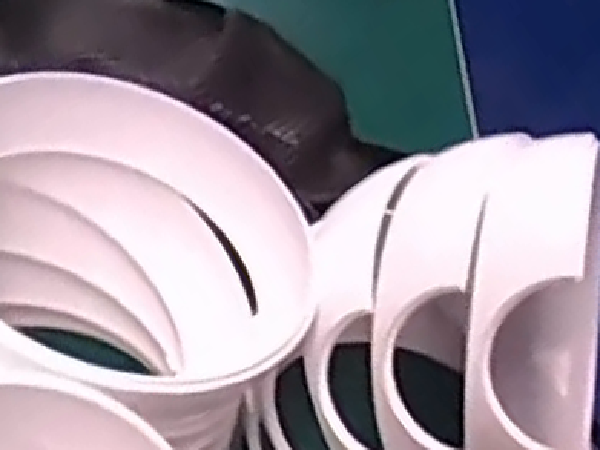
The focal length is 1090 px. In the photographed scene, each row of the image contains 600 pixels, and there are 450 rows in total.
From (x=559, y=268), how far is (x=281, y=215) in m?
0.093

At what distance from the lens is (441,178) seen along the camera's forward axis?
31.2 cm

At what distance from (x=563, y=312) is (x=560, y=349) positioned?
1.2 cm

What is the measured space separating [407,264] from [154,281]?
0.323ft

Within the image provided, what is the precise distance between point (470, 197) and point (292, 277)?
0.060 meters

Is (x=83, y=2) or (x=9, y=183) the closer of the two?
(x=9, y=183)

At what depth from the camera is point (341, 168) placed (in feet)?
1.452

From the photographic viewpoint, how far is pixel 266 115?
44.7 centimetres

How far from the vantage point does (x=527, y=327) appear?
14.48 inches

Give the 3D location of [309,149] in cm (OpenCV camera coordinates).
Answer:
(0.4, -3.0, 43.2)

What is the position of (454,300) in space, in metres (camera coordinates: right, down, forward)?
(0.040, 0.020, 0.288)

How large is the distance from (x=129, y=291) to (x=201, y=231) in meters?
0.035

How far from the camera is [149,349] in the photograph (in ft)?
1.215

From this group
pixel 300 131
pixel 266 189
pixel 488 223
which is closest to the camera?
pixel 488 223

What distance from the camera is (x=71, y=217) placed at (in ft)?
1.158

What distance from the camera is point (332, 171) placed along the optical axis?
43.7cm

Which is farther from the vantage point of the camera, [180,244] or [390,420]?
[180,244]

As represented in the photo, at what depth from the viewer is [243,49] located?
461mm

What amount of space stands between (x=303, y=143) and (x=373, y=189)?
0.105 meters

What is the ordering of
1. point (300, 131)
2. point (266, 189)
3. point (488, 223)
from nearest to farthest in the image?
point (488, 223)
point (266, 189)
point (300, 131)

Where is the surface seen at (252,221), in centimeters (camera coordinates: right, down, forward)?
(-1.5, -0.1, 34.0)

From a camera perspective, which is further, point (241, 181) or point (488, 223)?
point (241, 181)

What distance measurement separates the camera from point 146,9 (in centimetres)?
46.7
